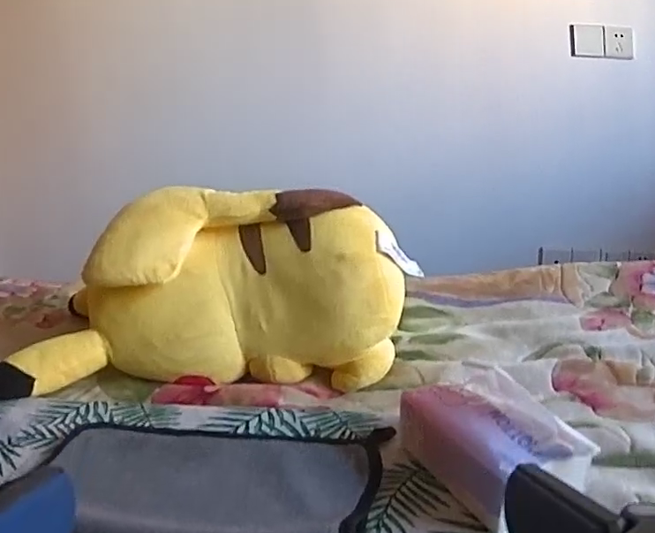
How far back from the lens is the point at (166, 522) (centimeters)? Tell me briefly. Relative to the camera, the point at (166, 522) sits at a depth of 43 centimetres.
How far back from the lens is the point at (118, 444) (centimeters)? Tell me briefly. Relative to the camera, the point at (118, 444) sits at a depth of 56 centimetres.
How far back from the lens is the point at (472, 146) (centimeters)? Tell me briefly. Relative to the camera, the point at (472, 146) sits at a depth of 162 centimetres.
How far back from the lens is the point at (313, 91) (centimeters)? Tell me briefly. Relative to the camera, the point at (313, 91) sits at a depth of 164 centimetres.
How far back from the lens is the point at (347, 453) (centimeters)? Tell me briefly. Relative to the camera, the point at (347, 453) sits at a depth of 53 centimetres.
